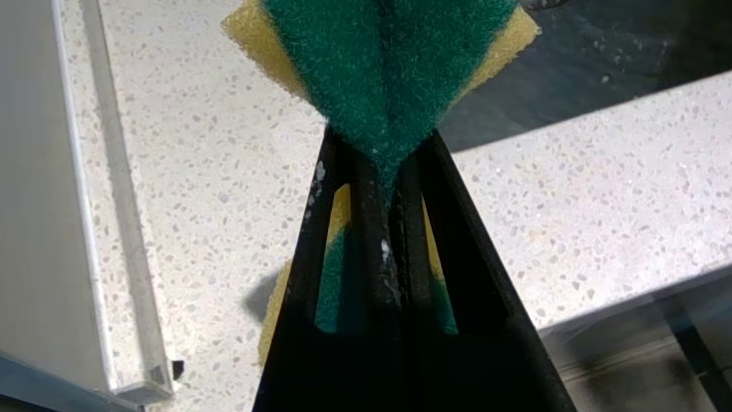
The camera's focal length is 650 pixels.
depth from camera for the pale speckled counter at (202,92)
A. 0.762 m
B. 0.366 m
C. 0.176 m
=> B
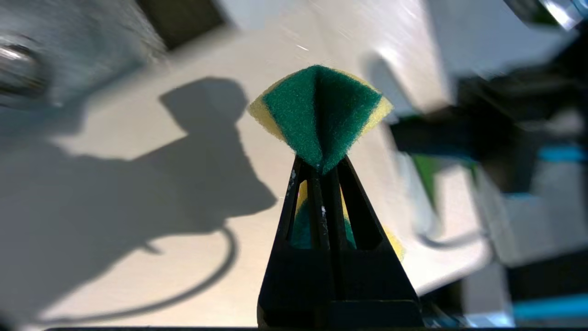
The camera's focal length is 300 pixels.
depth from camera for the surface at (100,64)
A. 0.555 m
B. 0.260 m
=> A
